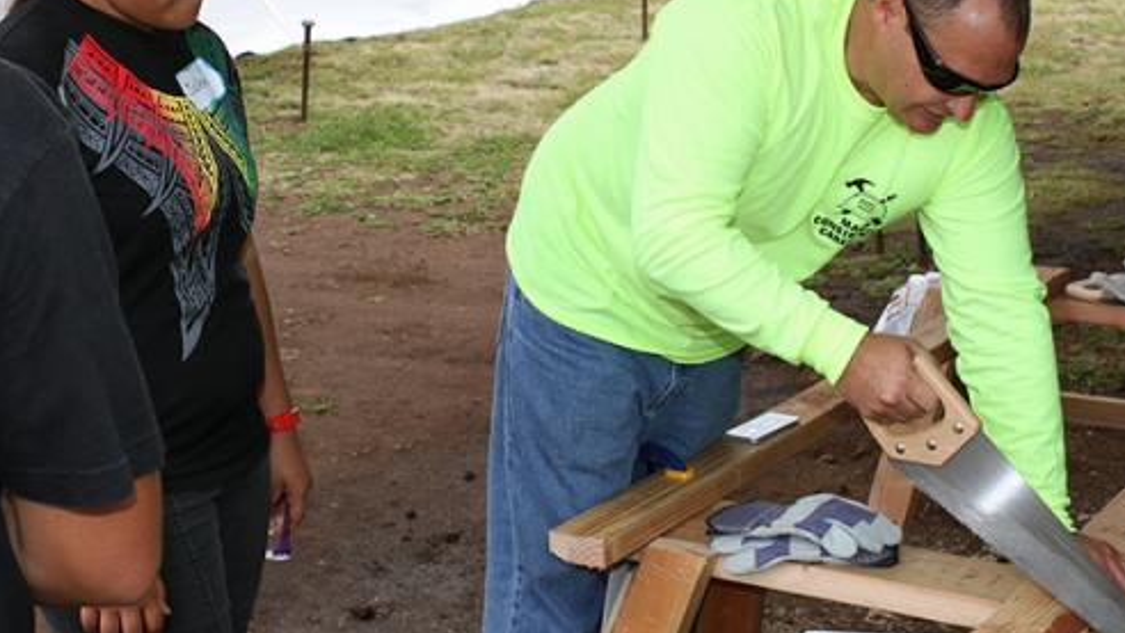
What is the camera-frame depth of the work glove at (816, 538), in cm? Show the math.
Opposite edges: (709, 537), (899, 527)
Real size across the view ≈ 27.3 cm
Apparent size = √((899 - 709)² + (537 - 527)²) = 190 px
Focal length ≈ 1810 px
Distance = focal length · real size / apparent size = 1810 · 27.3 / 190 = 260.1 cm
